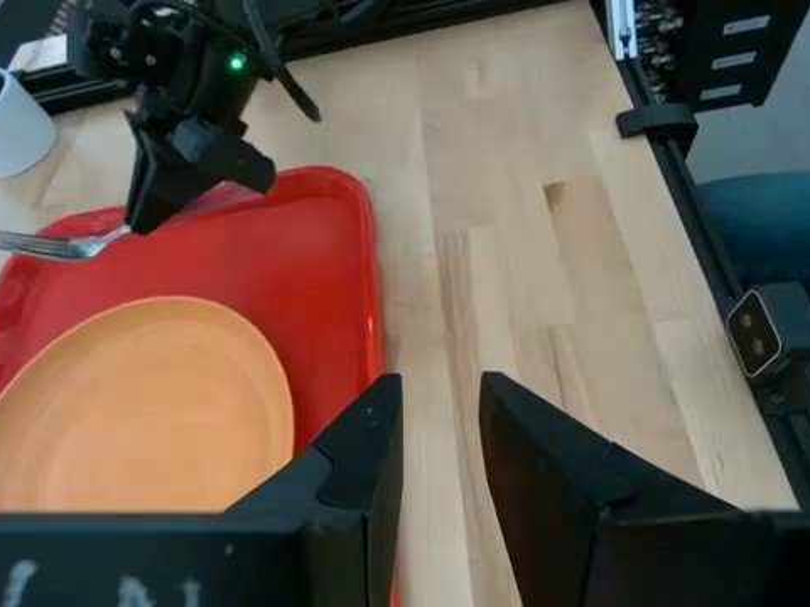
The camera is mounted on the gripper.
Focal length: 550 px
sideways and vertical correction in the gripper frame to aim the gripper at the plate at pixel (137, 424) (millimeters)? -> Left by 201 mm; down by 165 mm
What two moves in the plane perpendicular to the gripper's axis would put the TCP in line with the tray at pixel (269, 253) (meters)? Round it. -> Left by 0.12 m; down by 0.06 m
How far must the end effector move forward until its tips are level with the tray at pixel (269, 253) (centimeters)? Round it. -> ~36 cm
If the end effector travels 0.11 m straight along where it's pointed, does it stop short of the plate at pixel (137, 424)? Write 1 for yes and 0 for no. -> 1
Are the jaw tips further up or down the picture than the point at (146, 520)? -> Up
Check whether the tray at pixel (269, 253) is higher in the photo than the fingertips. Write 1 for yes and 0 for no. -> 1
